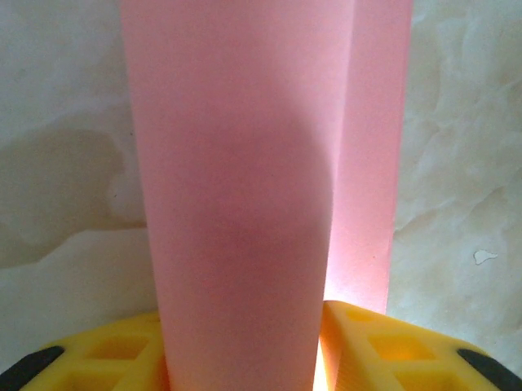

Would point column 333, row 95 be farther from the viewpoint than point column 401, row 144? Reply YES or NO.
NO

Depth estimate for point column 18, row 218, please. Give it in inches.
Approximately 2.7 inches

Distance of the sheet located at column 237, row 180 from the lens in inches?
Approximately 2.0 inches

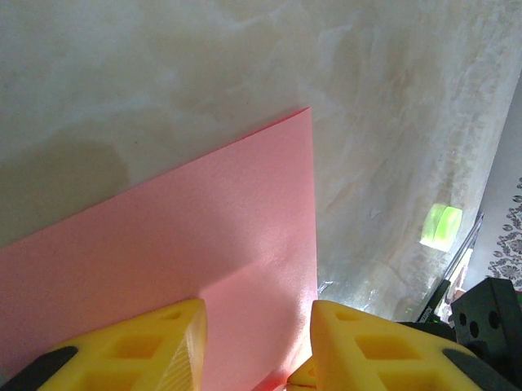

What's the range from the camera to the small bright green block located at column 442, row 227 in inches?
Approximately 12.6 inches

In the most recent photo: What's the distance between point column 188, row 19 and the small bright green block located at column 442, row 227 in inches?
Approximately 13.0 inches

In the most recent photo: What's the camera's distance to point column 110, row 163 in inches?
Approximately 2.5 inches

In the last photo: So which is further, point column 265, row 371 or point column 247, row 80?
Point column 265, row 371

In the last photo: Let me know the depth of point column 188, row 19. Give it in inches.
Approximately 2.6 inches

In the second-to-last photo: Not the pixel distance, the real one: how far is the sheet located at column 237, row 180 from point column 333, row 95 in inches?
Approximately 0.8 inches

